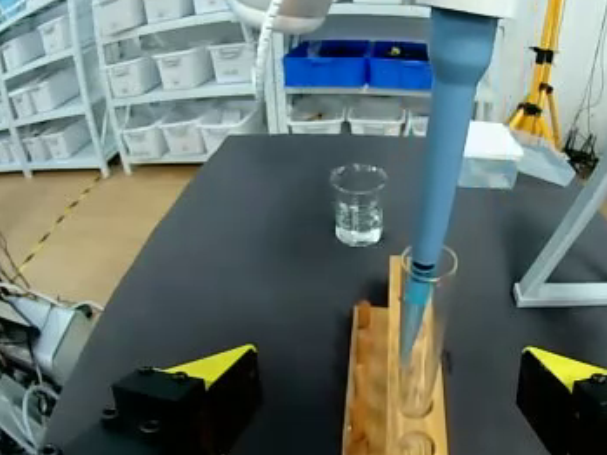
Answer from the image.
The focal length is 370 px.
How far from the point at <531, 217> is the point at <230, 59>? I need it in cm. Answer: 181.9
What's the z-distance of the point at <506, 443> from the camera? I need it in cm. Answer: 22.6
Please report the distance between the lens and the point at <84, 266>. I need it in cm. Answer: 165.6
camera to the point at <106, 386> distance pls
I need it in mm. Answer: 314
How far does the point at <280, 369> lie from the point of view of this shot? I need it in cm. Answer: 32.2
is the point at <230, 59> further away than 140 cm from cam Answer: Yes.
